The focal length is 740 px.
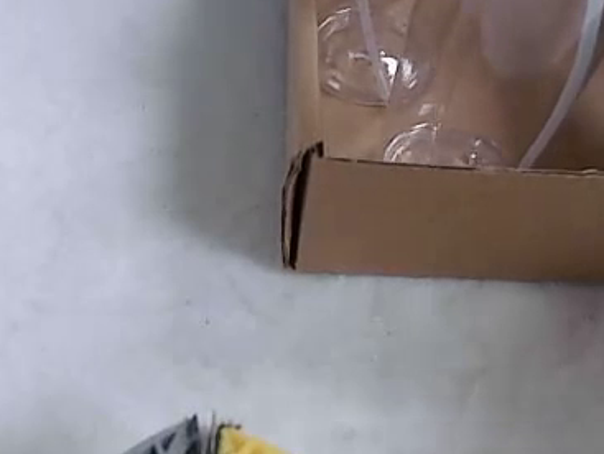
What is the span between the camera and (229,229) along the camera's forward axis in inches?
8.10

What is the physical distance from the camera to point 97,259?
19.9 centimetres

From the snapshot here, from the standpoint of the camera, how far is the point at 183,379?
18.3 cm

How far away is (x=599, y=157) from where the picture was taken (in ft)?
0.774

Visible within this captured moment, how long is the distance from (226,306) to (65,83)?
3.63 inches

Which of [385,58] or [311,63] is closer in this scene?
[311,63]

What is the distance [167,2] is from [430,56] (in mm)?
87

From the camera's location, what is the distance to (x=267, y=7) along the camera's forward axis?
0.248m

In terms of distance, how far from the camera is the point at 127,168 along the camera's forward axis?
21.5 cm

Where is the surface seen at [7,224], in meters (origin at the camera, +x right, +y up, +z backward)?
(-0.082, 0.001, -0.204)

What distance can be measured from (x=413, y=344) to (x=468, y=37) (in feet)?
0.356

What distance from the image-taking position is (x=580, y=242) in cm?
19.2

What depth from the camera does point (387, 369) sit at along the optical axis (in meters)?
0.188

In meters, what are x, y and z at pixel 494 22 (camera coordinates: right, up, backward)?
(0.061, 0.064, -0.247)

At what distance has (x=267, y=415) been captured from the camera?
0.591 ft

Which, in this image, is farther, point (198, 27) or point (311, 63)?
point (198, 27)

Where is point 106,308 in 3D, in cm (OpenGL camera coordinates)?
(-5.2, -2.1, -19.2)

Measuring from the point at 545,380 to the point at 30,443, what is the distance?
0.128m

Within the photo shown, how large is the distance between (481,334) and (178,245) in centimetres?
8.4

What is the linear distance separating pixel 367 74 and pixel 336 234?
7.3 cm
